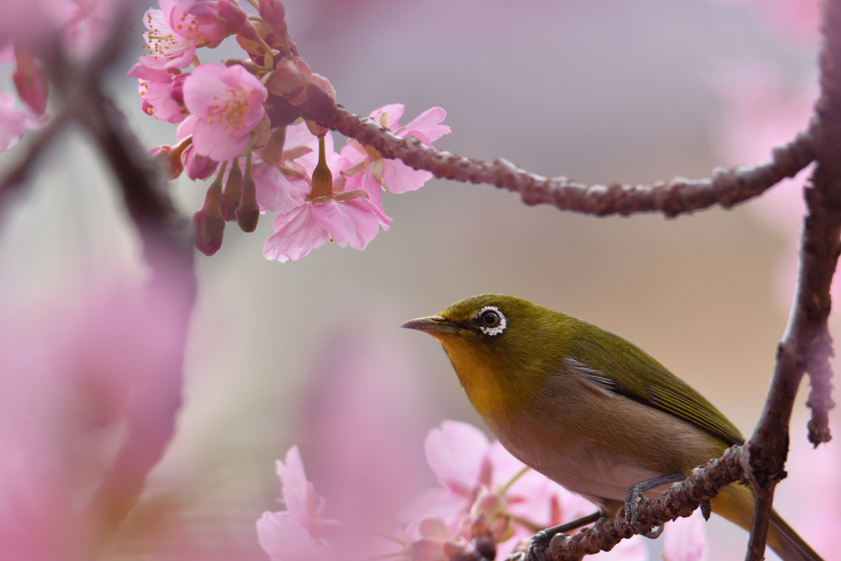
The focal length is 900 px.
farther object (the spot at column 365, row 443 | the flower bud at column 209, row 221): The spot at column 365, row 443.
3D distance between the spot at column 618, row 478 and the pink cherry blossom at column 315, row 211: 11.5 centimetres.
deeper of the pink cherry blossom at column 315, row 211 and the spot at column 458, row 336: The spot at column 458, row 336.
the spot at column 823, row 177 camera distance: 14.6 centimetres.
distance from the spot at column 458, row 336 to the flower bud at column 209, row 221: 9.3 centimetres.
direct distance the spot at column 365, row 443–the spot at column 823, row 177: 15.3 centimetres.
